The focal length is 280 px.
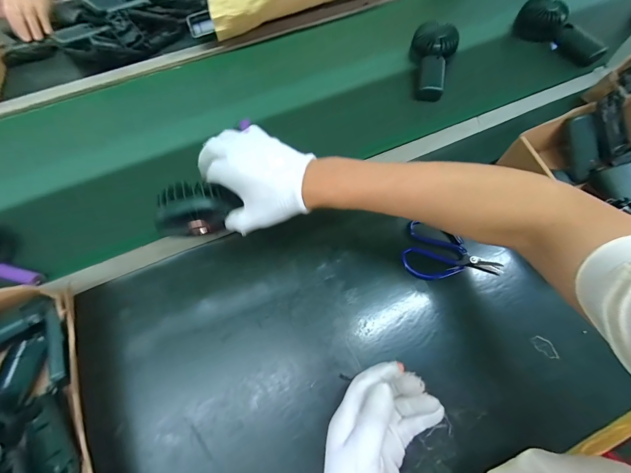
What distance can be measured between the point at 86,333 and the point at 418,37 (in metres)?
0.717

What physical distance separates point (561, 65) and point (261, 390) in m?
0.825

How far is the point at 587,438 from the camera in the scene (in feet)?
1.037

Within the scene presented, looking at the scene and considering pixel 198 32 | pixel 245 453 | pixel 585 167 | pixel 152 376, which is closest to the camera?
pixel 245 453

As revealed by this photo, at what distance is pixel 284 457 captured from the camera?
0.988 ft

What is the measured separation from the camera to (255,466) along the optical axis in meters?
0.300

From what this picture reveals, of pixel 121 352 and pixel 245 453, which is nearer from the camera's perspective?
pixel 245 453

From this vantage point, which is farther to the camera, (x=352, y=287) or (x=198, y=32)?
(x=198, y=32)

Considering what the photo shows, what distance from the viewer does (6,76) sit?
2.010 ft

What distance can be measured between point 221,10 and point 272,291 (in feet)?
1.908

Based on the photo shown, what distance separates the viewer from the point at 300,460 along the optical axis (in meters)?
0.298

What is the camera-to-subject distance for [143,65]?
60.2 centimetres

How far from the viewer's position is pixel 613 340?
0.624 feet

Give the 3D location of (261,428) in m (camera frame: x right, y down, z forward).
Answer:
(-0.059, 0.212, 0.313)

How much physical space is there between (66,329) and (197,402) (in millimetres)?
169

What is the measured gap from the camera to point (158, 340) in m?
0.354

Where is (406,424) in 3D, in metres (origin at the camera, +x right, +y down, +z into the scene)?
(0.094, 0.195, 0.294)

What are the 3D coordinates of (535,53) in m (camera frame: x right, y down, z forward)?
(0.471, -0.393, 0.607)

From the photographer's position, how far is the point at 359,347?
34.2 cm

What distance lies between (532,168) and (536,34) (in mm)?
439

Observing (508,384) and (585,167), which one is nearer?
(508,384)

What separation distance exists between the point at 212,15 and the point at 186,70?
118 millimetres

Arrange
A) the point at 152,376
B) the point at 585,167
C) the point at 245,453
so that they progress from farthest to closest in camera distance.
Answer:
the point at 585,167
the point at 152,376
the point at 245,453
